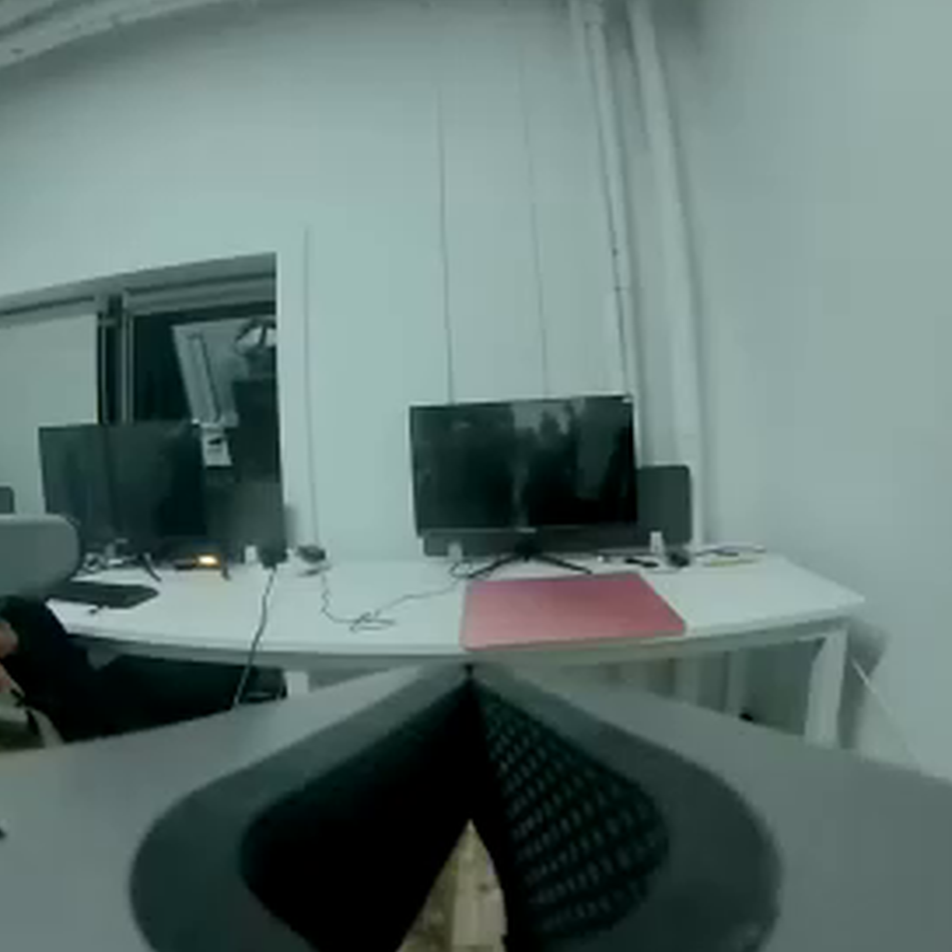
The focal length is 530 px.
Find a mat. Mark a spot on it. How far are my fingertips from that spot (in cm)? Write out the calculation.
Where the fingertips would meet: pixel (447, 659), depth ≈ 10.7 cm
Mat: pixel (572, 610), depth ≈ 109.9 cm
Forward = object depth - fingertip depth = 109.9 - 10.7 = 99.2 cm
Right of the fingertips ≈ 20.7 cm
Down from the fingertips ≈ 38.3 cm
Straight-line distance = sqrt(forward^2 + right^2 + down^2) = sqrt(99.2^2 + 20.7^2 + 38.3^2) = 108.3 cm
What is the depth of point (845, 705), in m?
1.13
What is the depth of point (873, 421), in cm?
108.0
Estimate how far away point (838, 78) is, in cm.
103.3
